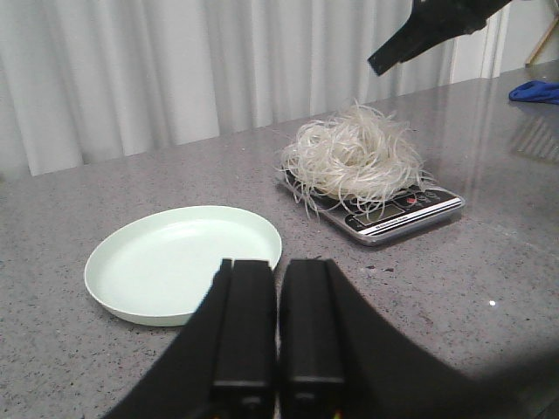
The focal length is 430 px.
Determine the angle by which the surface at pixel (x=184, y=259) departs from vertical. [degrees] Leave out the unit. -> 89
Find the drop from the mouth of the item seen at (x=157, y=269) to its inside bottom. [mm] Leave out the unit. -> 19
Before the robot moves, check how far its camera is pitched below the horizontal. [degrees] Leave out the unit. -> 28
